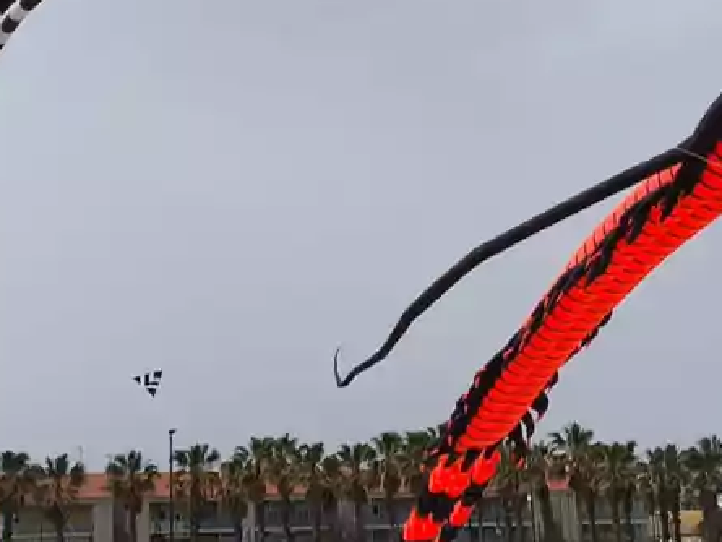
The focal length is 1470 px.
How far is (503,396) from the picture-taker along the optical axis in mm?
32551

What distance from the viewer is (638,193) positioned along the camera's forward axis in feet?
92.4

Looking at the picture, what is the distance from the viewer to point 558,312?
3068cm

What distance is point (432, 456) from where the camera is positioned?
34.5 meters

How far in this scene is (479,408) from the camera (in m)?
33.0

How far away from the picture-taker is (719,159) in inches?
1010

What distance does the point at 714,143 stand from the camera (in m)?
25.4

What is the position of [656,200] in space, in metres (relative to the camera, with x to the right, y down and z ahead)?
(5.47, -1.34, 27.65)

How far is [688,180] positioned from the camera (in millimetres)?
26758

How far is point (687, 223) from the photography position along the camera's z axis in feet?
91.6
